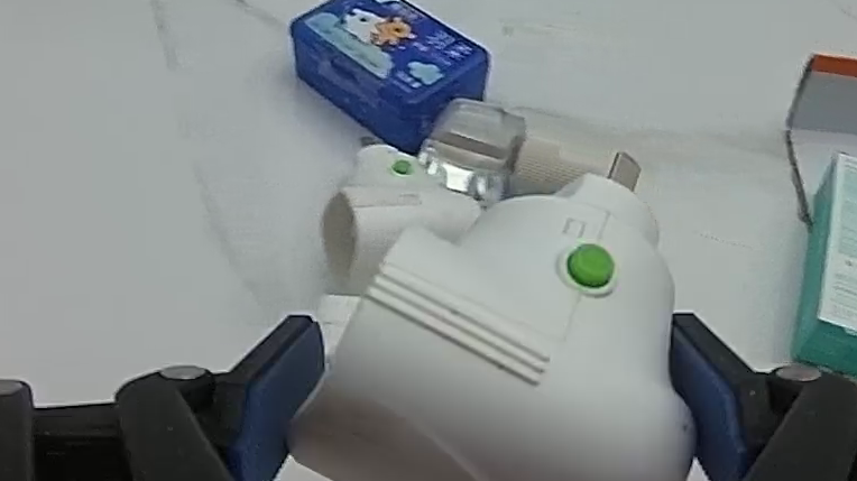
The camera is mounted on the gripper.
- If the small blue carton at <386, 62> were picked up and set down at the green button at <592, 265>, which way would it have moved across the image: left or right?
= right
- To end up at the green button, does the small blue carton at <386, 62> have to move farther from the camera or closer to it?
= closer
- Is the measured width of the small blue carton at <386, 62> above 5 inches? (Y/N)
= N
